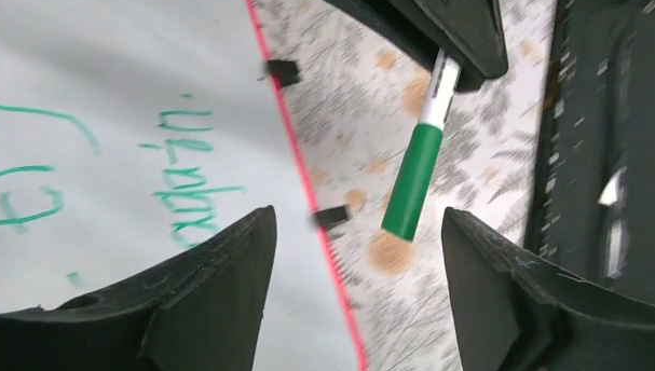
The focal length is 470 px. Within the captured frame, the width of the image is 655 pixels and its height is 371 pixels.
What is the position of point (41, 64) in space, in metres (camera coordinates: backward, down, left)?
(-0.302, -0.077, 0.180)

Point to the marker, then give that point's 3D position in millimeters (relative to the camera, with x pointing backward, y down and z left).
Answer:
[419,168], at (-161, -6, -32)

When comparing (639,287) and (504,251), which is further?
(639,287)

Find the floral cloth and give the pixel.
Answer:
(378, 126)

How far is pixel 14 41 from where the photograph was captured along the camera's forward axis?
0.296 m

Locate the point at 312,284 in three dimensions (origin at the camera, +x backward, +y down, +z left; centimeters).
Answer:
(-38.2, 7.9, 1.1)

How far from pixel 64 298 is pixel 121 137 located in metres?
0.107

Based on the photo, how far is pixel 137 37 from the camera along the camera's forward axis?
352mm

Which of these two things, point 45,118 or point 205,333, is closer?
point 205,333

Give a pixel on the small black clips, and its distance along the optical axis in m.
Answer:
(331,216), 0.398 m

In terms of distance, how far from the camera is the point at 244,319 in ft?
0.398

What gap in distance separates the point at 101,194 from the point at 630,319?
0.299 m

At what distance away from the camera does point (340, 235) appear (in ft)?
1.406

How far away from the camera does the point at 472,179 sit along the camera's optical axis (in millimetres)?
420

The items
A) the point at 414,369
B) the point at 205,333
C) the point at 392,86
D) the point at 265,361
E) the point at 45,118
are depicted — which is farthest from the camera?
the point at 392,86

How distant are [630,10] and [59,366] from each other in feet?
1.715

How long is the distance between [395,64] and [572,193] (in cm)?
20.4

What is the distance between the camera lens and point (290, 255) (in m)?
0.377

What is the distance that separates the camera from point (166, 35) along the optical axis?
36.9 cm

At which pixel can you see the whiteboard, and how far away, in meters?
(65, 39), 0.316 meters

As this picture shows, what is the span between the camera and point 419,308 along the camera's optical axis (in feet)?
1.354
